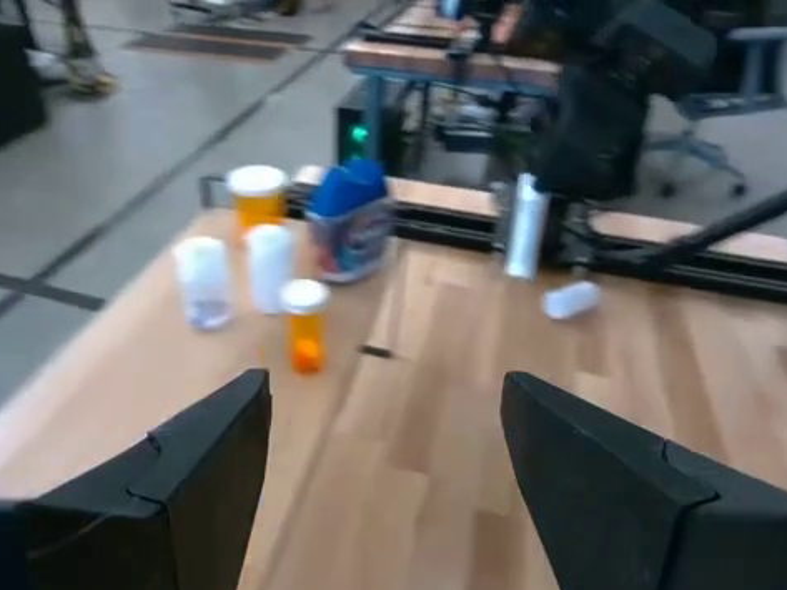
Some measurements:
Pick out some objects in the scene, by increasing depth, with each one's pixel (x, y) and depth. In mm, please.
orange pill bottle: [305, 301]; 327 mm
white bottle: [202, 266]; 369 mm
white bottle: [268, 246]; 381 mm
blue and white container: [350, 216]; 401 mm
orange pill bottle: [257, 191]; 438 mm
white bottle: [568, 301]; 635 mm
black box: [350, 123]; 2207 mm

